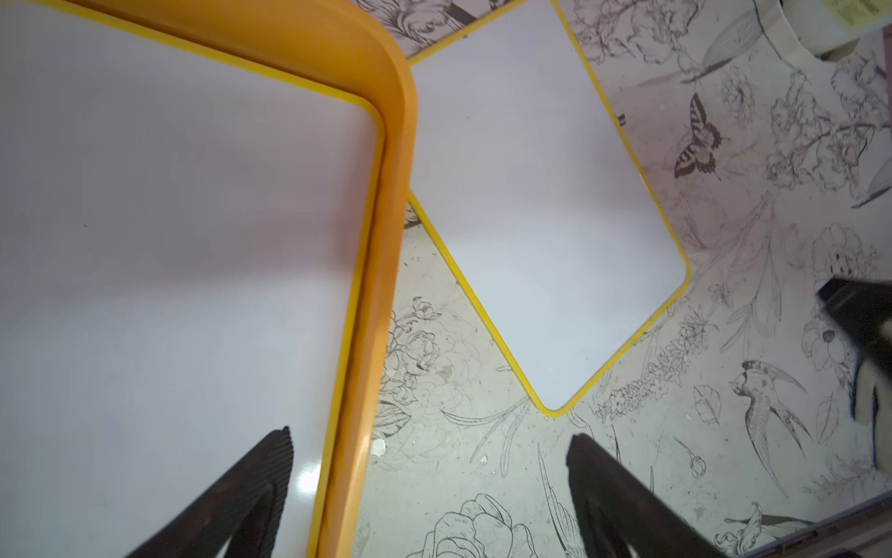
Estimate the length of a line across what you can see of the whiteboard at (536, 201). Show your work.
True size ≈ 29.5 cm
Opposite edges: (453, 42), (616, 353)
Size in pixels = √((616 - 453)² + (353 - 42)²) = 351 px
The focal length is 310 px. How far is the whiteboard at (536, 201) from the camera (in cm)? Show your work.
Distance = focal length × true size / size in pixels = 310 × 29.5 / 351 = 26.1 cm
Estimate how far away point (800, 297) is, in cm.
36.5
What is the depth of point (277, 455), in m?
0.09
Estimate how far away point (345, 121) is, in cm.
23.2
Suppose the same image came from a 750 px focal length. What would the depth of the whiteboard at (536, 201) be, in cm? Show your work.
Distance = focal length × true size / size in pixels = 750 × 29.5 / 351 = 63.0 cm
